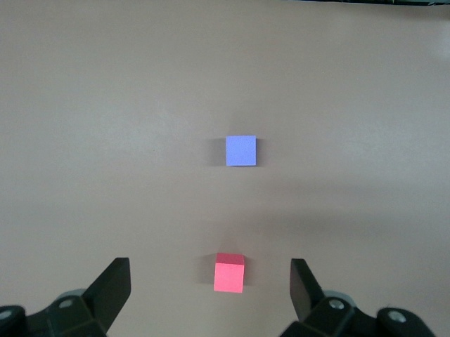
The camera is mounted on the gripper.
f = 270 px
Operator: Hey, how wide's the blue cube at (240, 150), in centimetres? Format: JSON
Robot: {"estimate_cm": 6}
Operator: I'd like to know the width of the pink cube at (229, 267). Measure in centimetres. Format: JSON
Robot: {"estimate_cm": 6}
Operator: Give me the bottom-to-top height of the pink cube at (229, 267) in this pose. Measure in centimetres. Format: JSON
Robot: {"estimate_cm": 6}
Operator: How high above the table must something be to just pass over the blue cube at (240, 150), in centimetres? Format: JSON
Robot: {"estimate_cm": 6}
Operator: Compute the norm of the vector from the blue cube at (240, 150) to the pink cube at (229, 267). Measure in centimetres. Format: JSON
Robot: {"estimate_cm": 25}
